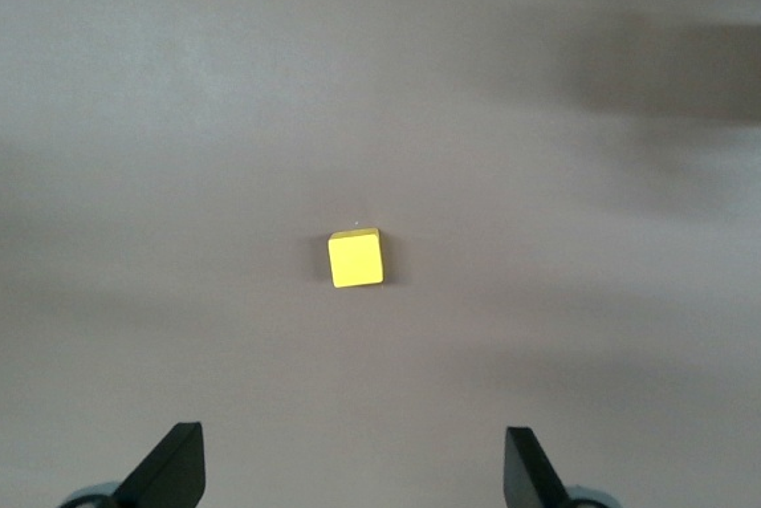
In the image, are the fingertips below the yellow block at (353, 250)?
yes
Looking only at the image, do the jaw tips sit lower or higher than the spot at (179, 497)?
higher
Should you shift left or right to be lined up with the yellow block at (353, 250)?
left
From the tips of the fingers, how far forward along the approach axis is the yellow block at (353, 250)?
13.8in
